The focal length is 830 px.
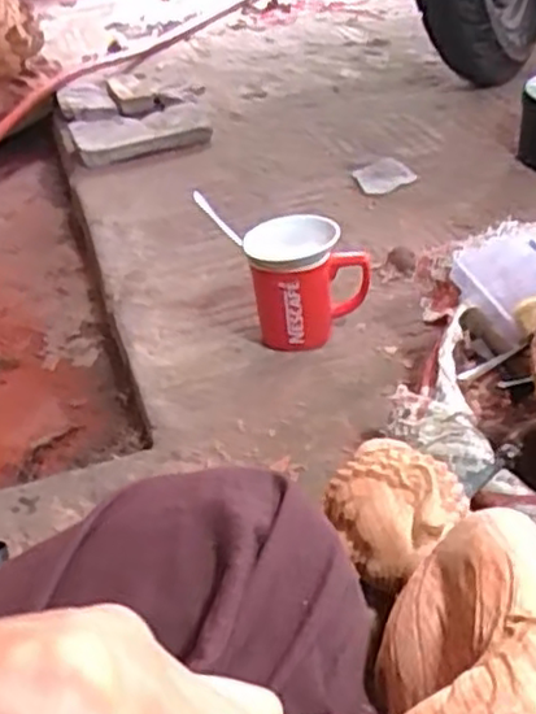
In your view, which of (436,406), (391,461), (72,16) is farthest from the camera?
(72,16)

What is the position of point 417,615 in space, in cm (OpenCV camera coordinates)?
(6.1, 10.6, 33.5)

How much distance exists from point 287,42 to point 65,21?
2.629 feet

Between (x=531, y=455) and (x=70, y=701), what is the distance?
18.74 inches

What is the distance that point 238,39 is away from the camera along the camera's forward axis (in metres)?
1.901

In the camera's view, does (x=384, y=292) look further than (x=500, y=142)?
No

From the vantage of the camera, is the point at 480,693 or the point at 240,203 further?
the point at 240,203

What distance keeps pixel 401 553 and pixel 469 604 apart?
3.18 inches

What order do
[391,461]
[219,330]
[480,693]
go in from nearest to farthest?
1. [480,693]
2. [391,461]
3. [219,330]

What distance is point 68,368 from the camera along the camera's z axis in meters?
0.886

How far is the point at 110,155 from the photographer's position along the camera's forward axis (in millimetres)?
1279

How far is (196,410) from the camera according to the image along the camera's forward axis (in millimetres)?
739

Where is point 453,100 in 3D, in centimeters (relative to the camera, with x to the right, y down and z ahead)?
(29.8, -41.1, 133.7)

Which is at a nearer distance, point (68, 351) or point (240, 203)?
point (68, 351)

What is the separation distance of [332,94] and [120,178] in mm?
428

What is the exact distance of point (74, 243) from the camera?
1157mm

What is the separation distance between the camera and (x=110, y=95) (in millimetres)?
1474

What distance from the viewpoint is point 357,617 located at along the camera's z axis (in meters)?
0.356

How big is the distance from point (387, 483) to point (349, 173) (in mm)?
778

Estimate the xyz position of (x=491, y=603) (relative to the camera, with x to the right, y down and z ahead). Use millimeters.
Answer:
(82, 90, 302)

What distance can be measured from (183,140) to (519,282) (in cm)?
70.6

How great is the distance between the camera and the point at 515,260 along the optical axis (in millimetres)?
728

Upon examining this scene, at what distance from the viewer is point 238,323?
0.857m
